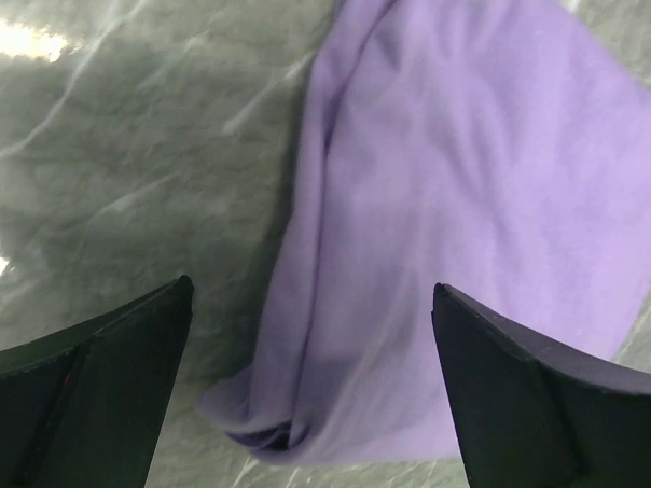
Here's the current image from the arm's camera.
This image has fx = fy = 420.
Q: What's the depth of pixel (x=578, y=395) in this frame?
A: 62 millimeters.
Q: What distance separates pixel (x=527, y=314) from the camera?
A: 214 millimeters.
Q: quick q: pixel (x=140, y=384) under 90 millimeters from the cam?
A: No.
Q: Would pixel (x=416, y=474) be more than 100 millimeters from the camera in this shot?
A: Yes.
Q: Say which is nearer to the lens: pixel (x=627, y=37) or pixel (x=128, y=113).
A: Pixel (x=128, y=113).
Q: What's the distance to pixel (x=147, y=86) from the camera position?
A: 128 millimeters.
